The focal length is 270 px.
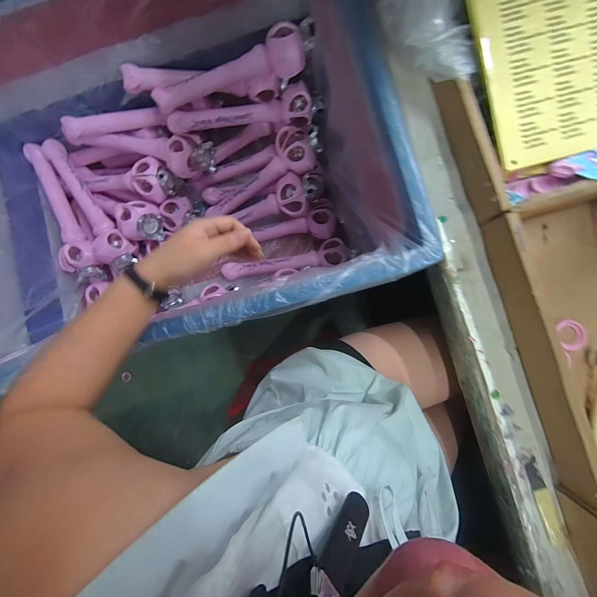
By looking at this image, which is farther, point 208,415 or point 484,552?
point 208,415

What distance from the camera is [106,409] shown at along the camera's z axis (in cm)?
106.8

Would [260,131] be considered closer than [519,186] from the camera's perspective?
No

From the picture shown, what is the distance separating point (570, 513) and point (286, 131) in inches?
32.31

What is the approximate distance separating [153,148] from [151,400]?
0.844m

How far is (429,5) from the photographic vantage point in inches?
11.96

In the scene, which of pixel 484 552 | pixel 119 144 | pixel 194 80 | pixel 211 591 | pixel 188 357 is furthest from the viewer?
pixel 188 357

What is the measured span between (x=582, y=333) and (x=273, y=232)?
24.04 inches

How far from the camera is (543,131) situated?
32.1cm

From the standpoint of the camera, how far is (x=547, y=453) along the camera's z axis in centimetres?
34.7

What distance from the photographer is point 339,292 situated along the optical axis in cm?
35.2

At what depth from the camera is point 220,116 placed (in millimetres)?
638

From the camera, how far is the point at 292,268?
0.704 metres

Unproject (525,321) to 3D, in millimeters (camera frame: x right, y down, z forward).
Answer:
(274, 28, 328)

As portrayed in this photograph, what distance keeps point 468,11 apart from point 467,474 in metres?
0.678

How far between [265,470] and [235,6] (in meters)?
0.768

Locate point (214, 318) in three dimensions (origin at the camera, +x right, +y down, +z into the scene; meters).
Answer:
(-0.113, 0.027, 0.365)

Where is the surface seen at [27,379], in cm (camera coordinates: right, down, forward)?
(-25.7, 7.7, 25.8)

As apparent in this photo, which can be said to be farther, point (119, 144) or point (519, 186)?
point (119, 144)

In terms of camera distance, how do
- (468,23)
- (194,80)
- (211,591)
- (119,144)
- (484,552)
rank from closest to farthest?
(211,591) → (468,23) → (484,552) → (194,80) → (119,144)

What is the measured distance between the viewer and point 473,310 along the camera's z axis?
36.4cm

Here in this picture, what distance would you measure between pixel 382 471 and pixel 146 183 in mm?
761

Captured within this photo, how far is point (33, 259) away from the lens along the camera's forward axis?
602 mm
